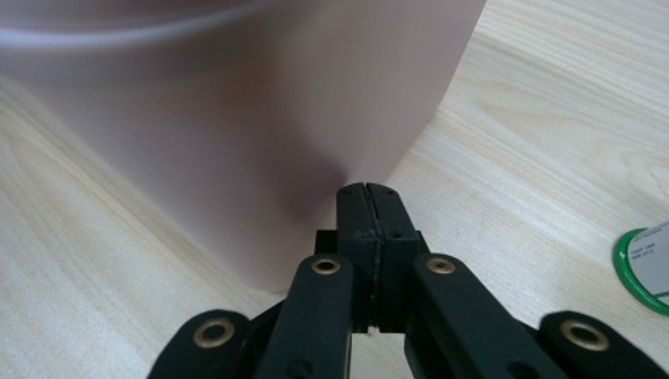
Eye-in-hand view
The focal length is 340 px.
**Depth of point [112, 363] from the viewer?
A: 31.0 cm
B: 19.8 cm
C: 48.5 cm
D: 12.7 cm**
D

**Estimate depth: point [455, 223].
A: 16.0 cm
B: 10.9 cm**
A

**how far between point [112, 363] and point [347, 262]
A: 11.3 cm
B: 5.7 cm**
A

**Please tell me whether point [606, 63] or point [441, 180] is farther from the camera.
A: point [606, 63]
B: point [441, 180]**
A

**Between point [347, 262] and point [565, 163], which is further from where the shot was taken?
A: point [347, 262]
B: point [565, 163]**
B

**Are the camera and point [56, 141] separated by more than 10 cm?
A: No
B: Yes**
B

